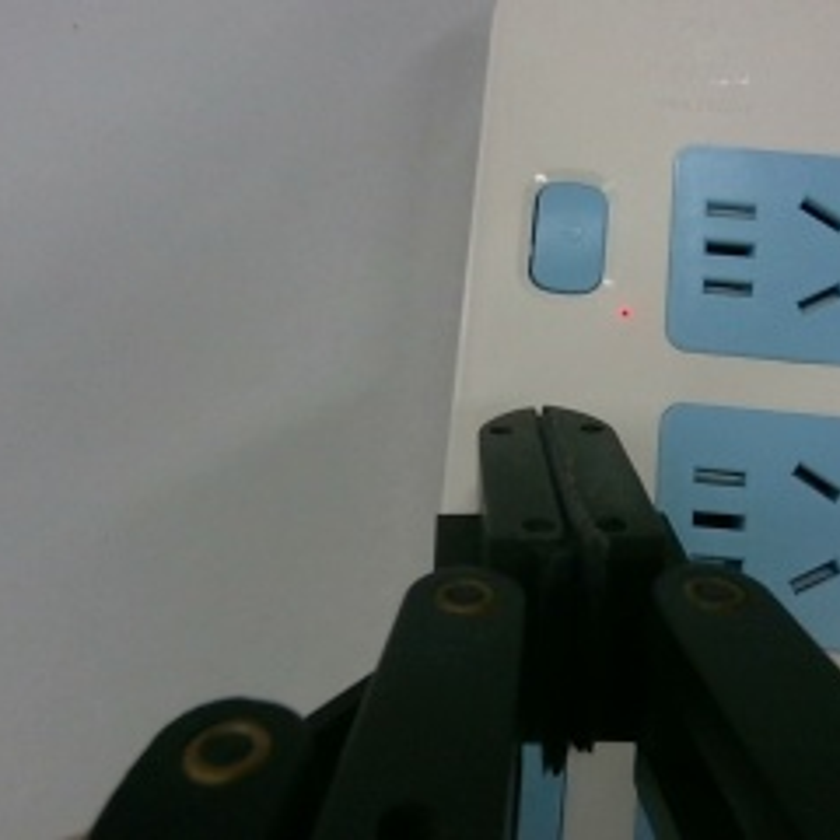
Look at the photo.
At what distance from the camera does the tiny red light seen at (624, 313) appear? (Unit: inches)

5 in or so.

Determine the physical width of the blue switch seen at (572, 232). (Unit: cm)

Just about 1 cm.

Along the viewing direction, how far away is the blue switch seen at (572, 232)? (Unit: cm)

The depth is 12 cm.

